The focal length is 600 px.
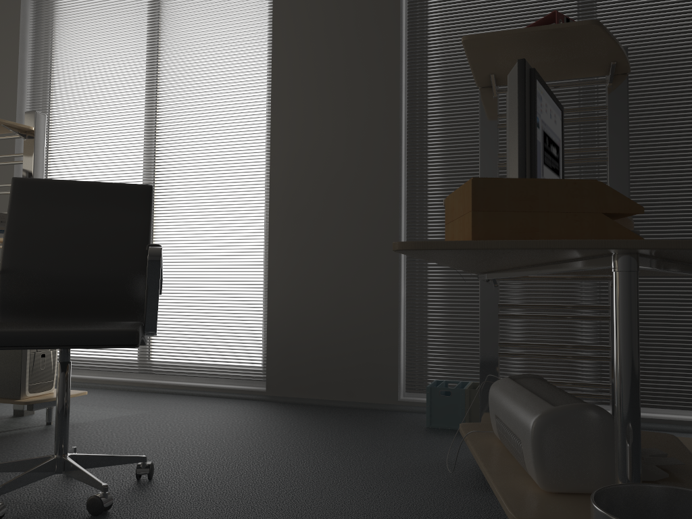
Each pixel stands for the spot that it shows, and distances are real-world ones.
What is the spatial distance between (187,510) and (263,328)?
190 centimetres

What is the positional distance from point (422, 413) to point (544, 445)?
2.16 m

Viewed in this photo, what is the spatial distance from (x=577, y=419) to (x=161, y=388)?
3.14 meters

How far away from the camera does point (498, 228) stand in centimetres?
105

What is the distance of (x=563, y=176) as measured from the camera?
2.05m

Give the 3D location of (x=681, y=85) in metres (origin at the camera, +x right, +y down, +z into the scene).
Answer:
(1.67, -0.87, 2.99)

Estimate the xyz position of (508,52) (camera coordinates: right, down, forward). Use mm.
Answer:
(549, -700, 2024)

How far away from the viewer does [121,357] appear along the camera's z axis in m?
4.09

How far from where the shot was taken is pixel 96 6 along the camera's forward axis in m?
4.20

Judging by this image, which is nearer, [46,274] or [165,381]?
[46,274]

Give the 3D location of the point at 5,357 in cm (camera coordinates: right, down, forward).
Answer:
(-157, 45, 277)

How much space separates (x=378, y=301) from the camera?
3.35 metres

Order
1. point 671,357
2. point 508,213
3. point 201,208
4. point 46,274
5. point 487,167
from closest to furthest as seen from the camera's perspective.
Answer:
point 508,213 < point 46,274 < point 487,167 < point 671,357 < point 201,208

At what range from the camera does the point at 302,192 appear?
11.6ft

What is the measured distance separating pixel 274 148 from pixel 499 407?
256 centimetres

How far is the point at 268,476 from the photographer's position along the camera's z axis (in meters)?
2.09

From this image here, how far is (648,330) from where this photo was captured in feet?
9.75

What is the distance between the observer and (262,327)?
3.64 m

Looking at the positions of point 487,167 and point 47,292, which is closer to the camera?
point 47,292

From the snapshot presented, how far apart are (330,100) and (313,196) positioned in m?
0.57

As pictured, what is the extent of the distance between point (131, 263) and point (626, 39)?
8.71 feet

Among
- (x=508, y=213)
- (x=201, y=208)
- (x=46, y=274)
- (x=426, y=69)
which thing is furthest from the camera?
(x=201, y=208)

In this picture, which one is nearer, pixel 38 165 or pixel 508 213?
pixel 508 213
